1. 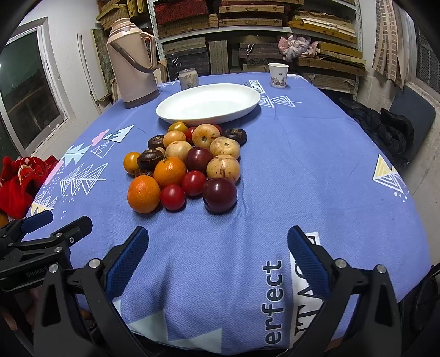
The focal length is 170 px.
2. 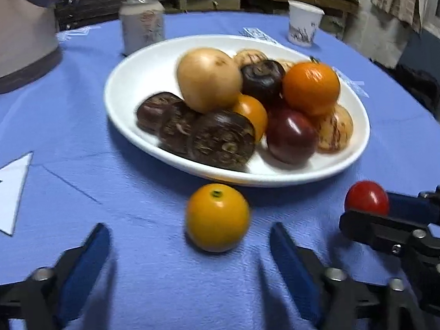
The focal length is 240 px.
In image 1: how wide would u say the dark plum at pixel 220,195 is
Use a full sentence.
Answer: The true width of the dark plum at pixel 220,195 is 3.8 centimeters.
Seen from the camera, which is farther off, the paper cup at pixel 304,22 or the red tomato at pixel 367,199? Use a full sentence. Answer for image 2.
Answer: Seen from the camera, of the paper cup at pixel 304,22 and the red tomato at pixel 367,199 the further one is the paper cup.
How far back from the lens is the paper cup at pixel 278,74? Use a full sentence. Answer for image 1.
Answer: The distance between the lens and the paper cup at pixel 278,74 is 46.4 centimeters.
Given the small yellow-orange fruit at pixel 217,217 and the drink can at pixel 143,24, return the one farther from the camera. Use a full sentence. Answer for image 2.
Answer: Of the small yellow-orange fruit at pixel 217,217 and the drink can at pixel 143,24, the more distant from the viewpoint is the drink can.
